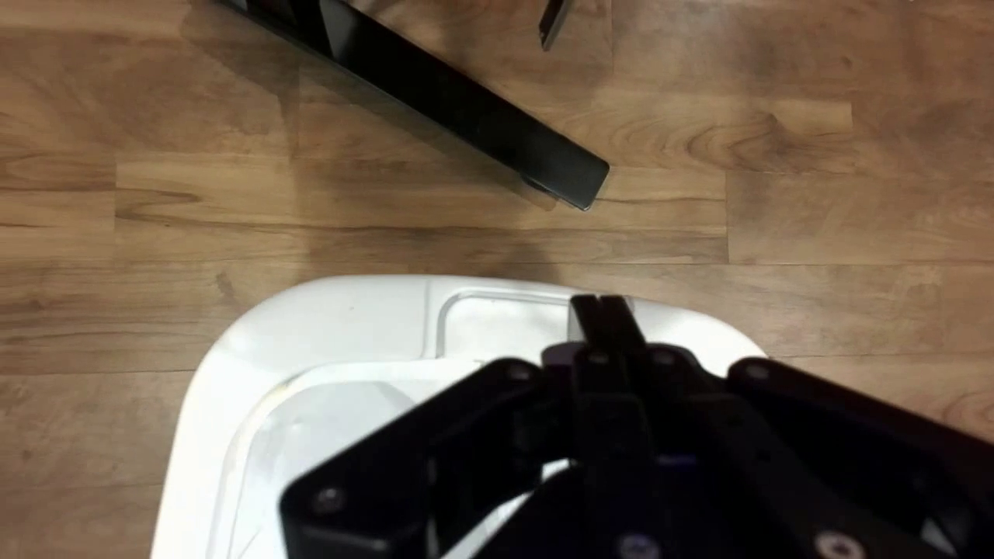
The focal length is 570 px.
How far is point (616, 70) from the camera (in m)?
0.90
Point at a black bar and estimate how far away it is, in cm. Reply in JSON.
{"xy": [481, 117], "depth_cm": 78.3}
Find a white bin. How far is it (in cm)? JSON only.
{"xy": [334, 318], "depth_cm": 25.6}
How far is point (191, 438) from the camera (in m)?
0.25
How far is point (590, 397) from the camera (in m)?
0.11
